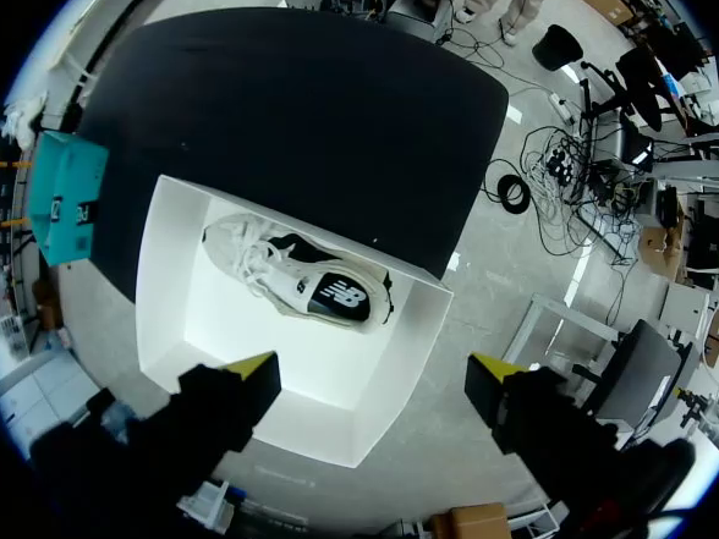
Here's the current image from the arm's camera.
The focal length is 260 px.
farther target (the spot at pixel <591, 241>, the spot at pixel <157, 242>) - The spot at pixel <591, 241>.
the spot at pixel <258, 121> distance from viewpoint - 0.35 meters.
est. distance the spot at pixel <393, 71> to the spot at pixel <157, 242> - 0.45 meters.
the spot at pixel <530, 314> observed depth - 1.20 meters.
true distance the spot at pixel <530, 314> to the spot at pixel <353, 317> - 1.29 meters.
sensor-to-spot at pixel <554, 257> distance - 1.17 meters.
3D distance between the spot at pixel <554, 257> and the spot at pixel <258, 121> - 1.53 meters.
